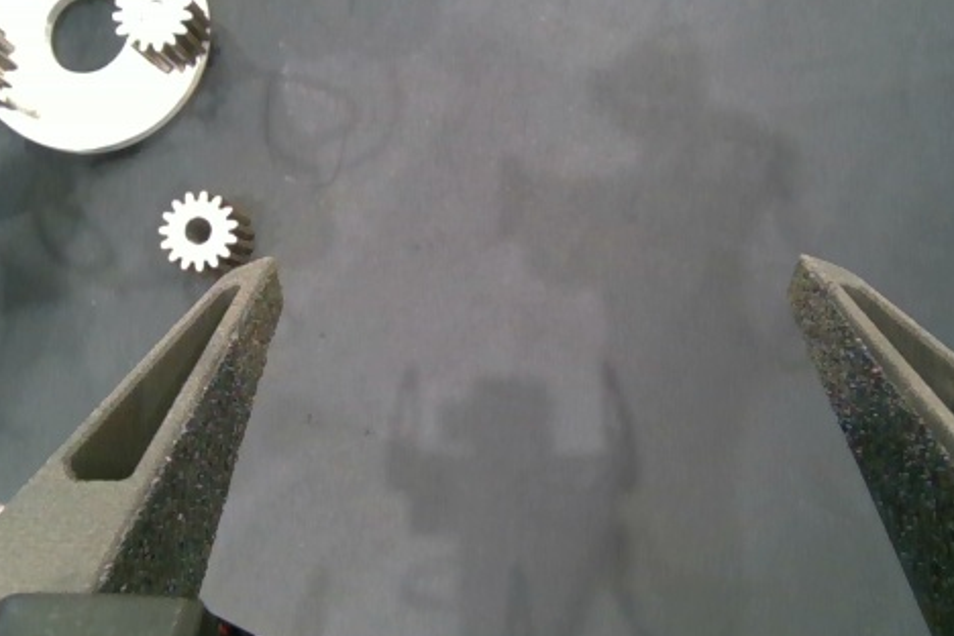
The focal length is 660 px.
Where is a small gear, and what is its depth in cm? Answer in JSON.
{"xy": [208, 243], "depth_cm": 34.4}
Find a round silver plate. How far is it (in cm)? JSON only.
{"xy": [104, 107], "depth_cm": 37.0}
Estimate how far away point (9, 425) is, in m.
0.368
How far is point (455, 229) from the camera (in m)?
0.365
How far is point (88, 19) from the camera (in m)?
0.382
